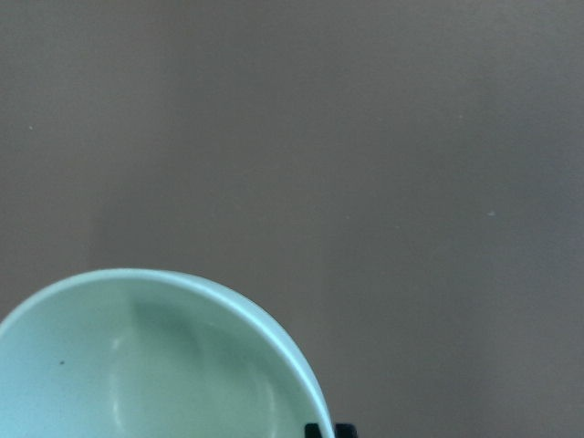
Measured from the camera, the surface at [262, 26] is 272mm away.
From the camera's viewpoint, the closer of the surface at [329, 220] and the surface at [94, 36] is the surface at [329, 220].
The camera sees the surface at [303, 182] at a depth of 258mm.
